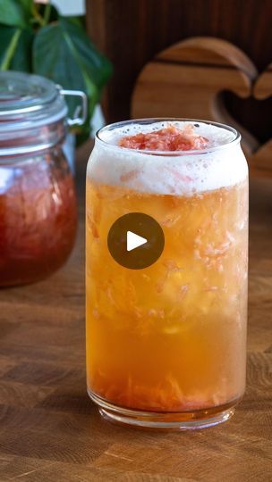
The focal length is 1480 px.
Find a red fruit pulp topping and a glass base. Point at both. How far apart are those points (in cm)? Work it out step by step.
Red fruit pulp topping: at (165, 139), depth ≈ 67.1 cm
Glass base: at (165, 418), depth ≈ 69.1 cm
Difference across the image ≈ 12.9 cm
Depth difference = 69.1 − 67.1 = 2.0 cm
Straight-line distance = √(difference across the image² + depth difference²) = √(12.9² + 2.0²) = 13.1 cm
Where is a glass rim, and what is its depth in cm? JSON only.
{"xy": [166, 153], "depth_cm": 65.4}
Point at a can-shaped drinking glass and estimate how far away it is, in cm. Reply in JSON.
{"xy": [172, 295], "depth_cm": 67.1}
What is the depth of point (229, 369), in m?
0.70
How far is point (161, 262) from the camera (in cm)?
66.6
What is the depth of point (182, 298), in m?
0.67
